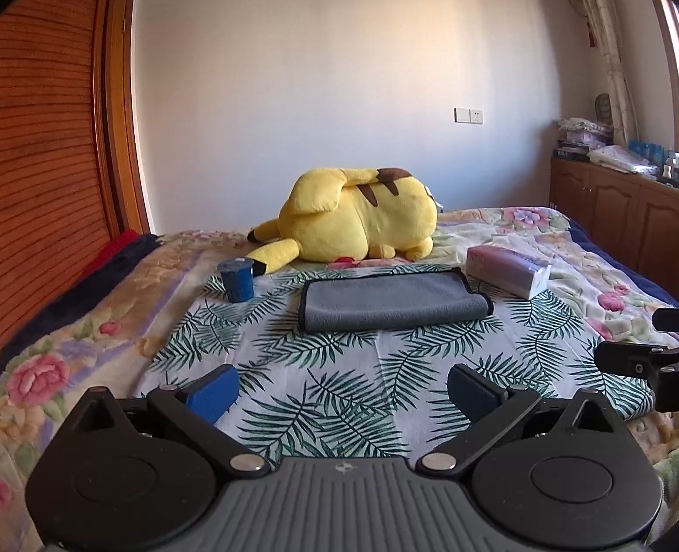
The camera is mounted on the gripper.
The point at (290, 91) — depth? Report lengths in mm. Roughly is fine. Format: JSON
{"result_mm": 1467}
From the camera, how far is the bed at (124, 303)? Report lengths in mm. Roughly is fine. Format: JSON
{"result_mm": 536}
Any idea how far the point at (361, 334) is from the bed at (124, 303)? Report lengths in mm. Roughly is fine. Format: JSON
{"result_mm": 464}
Please estimate how far the point at (321, 232) lies from the point at (546, 515). Report lengths in mm. Roughly is fine. Format: JSON
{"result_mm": 682}
Which is farther from the spot the photo was taken from, the point at (461, 146) or the point at (407, 213)? Format: JSON
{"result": "point at (461, 146)"}
